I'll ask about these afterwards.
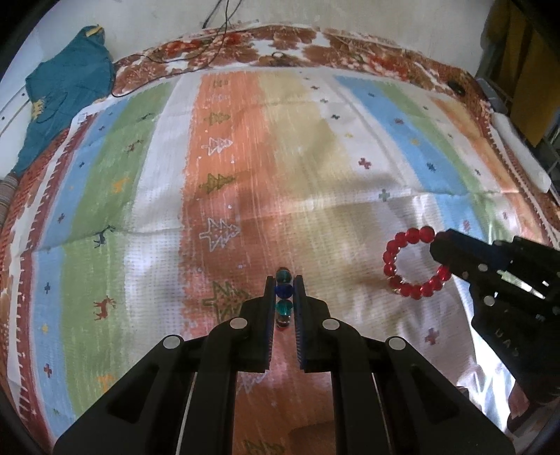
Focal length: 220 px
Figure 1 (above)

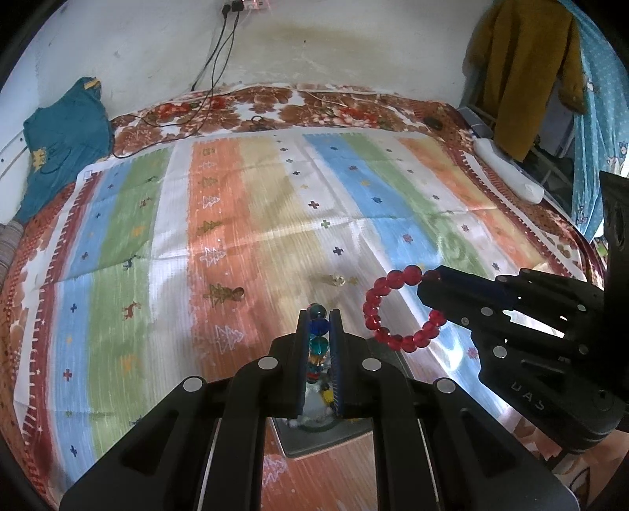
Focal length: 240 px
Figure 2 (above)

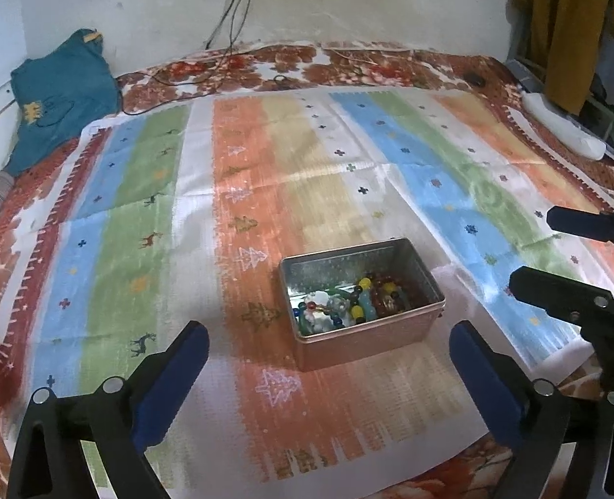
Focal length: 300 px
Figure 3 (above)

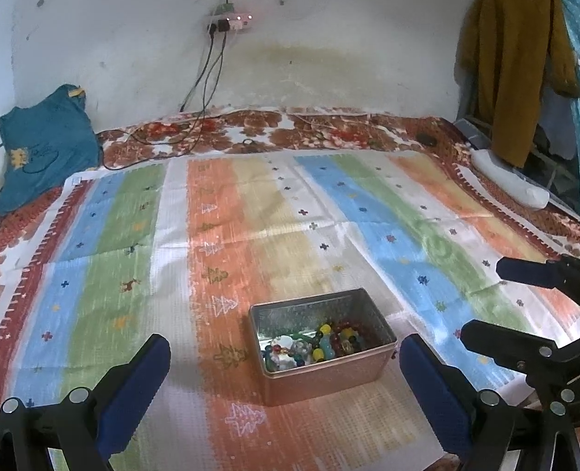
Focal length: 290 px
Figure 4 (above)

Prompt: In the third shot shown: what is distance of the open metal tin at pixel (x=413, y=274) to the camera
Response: I'd estimate 299mm.

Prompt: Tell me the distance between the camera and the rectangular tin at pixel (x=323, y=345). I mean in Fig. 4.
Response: Looks like 328mm.

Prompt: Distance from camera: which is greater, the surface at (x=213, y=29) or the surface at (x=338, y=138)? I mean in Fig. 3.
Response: Looks like the surface at (x=213, y=29).

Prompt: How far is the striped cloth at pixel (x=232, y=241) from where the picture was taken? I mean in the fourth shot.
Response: It's about 496mm away.

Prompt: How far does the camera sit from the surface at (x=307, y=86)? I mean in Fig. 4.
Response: About 1075mm.

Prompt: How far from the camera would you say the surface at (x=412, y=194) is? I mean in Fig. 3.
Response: The camera is 461mm from the surface at (x=412, y=194).

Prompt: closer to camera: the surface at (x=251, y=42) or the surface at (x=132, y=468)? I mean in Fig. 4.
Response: Should be the surface at (x=132, y=468).

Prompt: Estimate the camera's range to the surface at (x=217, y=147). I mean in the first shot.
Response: The surface at (x=217, y=147) sits about 264mm away.

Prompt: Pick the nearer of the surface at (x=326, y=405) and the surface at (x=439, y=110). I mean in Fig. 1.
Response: I'd say the surface at (x=326, y=405).

